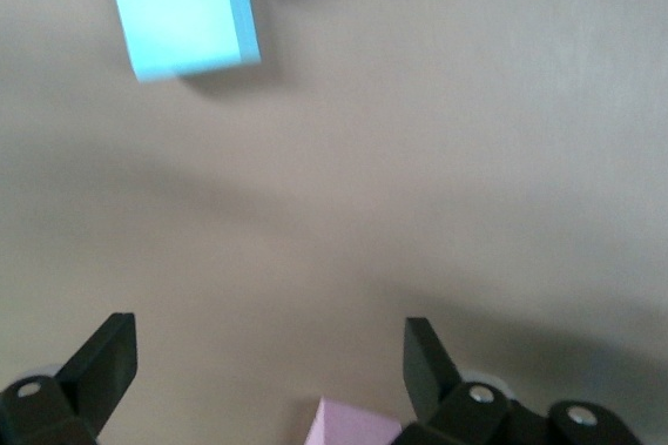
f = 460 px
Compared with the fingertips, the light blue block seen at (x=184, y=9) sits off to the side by 5.0 cm left.
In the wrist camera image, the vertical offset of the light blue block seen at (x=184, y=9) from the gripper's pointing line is 13.8 cm up.
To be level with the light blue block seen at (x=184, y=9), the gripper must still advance 8.5 cm.
